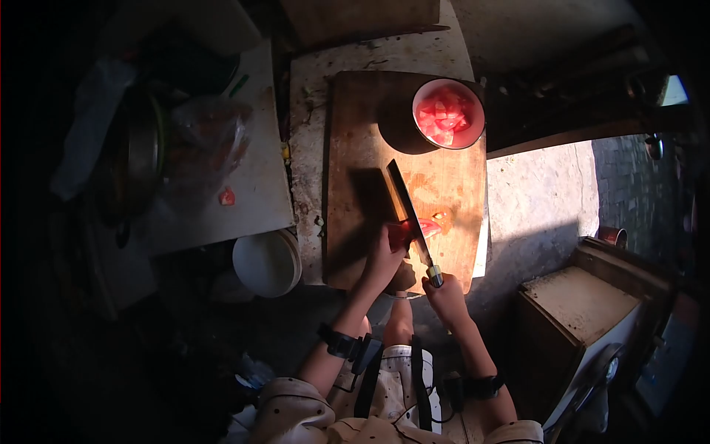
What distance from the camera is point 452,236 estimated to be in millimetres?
469

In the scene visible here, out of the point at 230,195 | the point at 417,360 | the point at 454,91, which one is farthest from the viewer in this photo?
the point at 417,360

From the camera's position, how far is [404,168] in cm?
44.3

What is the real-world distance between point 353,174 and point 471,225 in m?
0.277

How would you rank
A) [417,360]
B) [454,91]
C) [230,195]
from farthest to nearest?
[417,360] → [230,195] → [454,91]

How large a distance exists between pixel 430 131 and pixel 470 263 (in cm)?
30.5

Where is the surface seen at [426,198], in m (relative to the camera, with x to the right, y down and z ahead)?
(0.131, -0.062, 0.455)

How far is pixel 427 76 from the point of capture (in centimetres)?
40.0

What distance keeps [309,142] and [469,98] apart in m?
0.345

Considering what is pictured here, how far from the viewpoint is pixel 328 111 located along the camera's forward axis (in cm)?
43.9

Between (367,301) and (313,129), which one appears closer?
(367,301)

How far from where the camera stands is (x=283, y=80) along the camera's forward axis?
0.447 meters

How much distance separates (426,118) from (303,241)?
14.48 inches

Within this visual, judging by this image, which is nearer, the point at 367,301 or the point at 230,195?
the point at 367,301

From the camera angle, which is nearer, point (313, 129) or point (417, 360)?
point (313, 129)

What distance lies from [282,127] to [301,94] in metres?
0.089

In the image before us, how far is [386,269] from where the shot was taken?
1.223 feet

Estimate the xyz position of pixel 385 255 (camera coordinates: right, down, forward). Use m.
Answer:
(0.037, 0.045, 0.380)

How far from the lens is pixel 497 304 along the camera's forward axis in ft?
4.414

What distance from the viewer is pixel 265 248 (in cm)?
127.0

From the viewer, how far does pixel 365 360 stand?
12.93 inches

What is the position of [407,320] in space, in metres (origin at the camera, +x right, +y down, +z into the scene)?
(0.166, 0.347, 0.797)

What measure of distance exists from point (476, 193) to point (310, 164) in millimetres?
368
